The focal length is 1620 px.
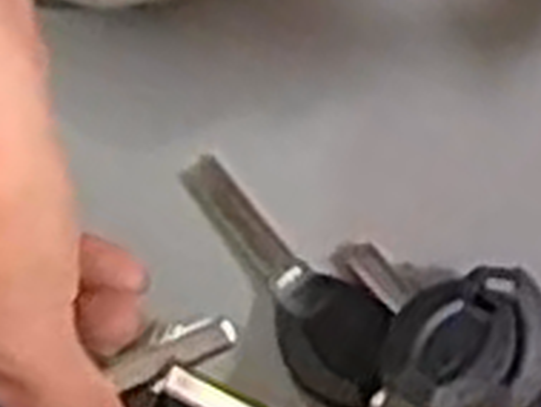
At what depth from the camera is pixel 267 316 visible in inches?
15.29

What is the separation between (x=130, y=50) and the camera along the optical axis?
40.9 centimetres

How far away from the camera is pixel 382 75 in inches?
16.01

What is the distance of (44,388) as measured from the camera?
0.323 metres

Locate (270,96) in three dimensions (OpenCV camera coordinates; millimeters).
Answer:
(0, -27, 406)

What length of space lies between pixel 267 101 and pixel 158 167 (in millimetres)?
32

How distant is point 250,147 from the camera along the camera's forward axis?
0.402 metres

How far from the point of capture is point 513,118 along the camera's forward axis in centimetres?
40.1

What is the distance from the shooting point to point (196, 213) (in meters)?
0.399

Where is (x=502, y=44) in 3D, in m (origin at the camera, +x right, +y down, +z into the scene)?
(0.058, -0.040, 0.408)

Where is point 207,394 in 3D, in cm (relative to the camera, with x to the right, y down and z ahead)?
(-1.4, 4.2, 35.9)

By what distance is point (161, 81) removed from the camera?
407 mm

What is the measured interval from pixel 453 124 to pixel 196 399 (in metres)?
0.098

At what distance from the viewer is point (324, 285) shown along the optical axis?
0.386m

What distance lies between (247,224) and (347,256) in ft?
0.085
